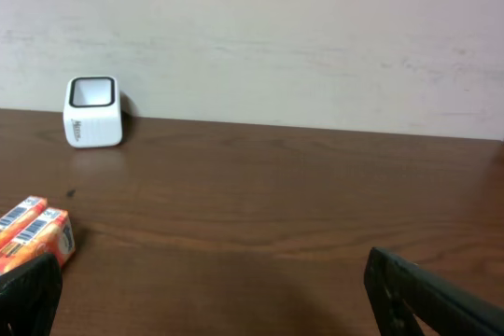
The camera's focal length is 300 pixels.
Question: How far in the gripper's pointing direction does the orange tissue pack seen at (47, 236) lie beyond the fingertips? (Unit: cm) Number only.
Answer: 13.8

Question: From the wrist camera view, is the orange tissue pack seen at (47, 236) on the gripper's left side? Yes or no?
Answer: yes

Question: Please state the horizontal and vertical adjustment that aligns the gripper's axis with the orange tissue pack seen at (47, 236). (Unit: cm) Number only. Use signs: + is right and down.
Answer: (-13.9, 9.1)

